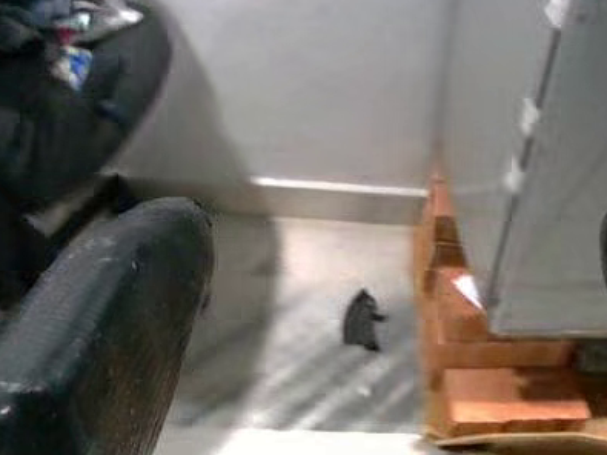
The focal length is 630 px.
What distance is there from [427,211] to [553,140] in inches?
21.59

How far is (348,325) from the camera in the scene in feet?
3.61

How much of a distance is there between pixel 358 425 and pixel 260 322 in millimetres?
256

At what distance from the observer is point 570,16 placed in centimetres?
53.9

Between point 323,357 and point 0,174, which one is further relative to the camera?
point 323,357

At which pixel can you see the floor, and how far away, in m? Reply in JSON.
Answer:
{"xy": [320, 352], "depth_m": 1.065}

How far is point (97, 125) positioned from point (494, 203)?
490mm

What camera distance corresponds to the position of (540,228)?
0.68 metres

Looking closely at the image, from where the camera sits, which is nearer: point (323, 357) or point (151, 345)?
point (151, 345)

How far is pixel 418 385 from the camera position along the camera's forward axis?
39.78 inches

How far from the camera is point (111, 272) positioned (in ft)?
0.24

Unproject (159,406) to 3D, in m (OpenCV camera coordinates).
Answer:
(-0.019, 0.023, 0.086)

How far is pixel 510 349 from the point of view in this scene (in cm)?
92.9

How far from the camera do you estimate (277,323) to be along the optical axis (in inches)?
43.72

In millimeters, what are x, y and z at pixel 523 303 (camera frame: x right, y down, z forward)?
(273, 95, 764)

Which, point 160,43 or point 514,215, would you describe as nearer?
point 514,215

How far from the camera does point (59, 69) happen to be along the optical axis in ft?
2.38

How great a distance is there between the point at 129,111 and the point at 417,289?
60.1 centimetres
